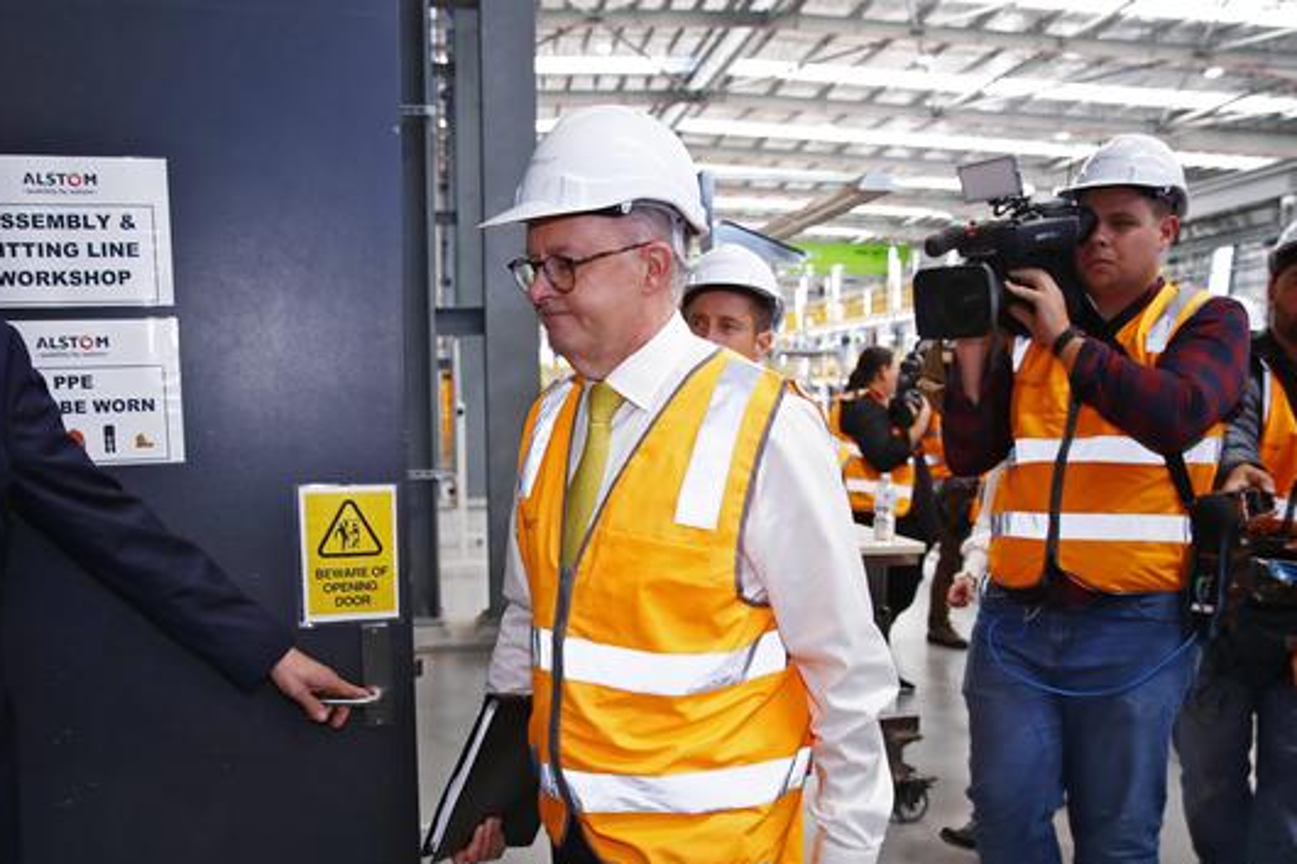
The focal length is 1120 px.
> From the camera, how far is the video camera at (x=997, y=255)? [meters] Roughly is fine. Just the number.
1.87
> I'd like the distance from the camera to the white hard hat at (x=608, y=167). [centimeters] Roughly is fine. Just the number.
134
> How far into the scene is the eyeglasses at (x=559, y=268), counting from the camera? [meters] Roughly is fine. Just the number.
1.38
